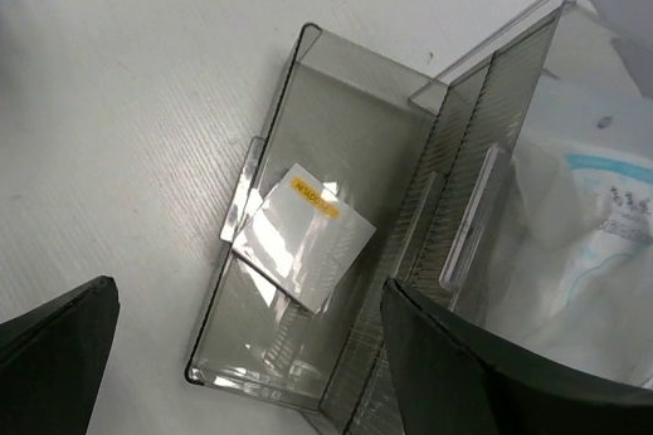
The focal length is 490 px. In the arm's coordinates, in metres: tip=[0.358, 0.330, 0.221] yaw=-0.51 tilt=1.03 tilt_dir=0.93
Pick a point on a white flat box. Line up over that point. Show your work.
White flat box: pixel (301, 234)
Where the gripper would land: (202, 294)
Gap right in the picture ≈ 0.067 m
Gap up in the picture ≈ 0.042 m
Picture right, in the arm's axes = (cos(yaw), sin(yaw)) = (cos(-0.51), sin(-0.51)) = (0.873, -0.488)
Picture up, in the arm's axes = (-sin(yaw), cos(yaw)) = (0.488, 0.873)
Move = gap right × picture right + gap up × picture up = 0.067 × (0.873, -0.488) + 0.042 × (0.488, 0.873) = (0.079, 0.004) m
New position = tip + move = (0.358, 0.330) + (0.079, 0.004) = (0.437, 0.334) m
Distance to move = √(0.079² + 0.004²) = 0.079 m
Lined up before the move (within 0.02 m)? 0.079 ≥ 0.02, so no
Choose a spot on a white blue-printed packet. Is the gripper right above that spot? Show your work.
White blue-printed packet: pixel (609, 204)
Where the gripper would land: (202, 294)
Gap right in the picture ≈ 0.179 m
Gap up in the picture ≈ 0.043 m
Picture right, in the arm's axes = (cos(yaw), sin(yaw)) = (cos(-0.51), sin(-0.51)) = (0.873, -0.488)
Picture up, in the arm's axes = (-sin(yaw), cos(yaw)) = (0.488, 0.873)
Move = gap right × picture right + gap up × picture up = 0.179 × (0.873, -0.488) + 0.043 × (0.488, 0.873) = (0.177, -0.050) m
New position = tip + move = (0.358, 0.330) + (0.177, -0.050) = (0.535, 0.280) m
Distance to move = √(0.177² + (-0.050)²) = 0.184 m
Lined up (within 0.02 m)? 0.184 ≥ 0.02, so no
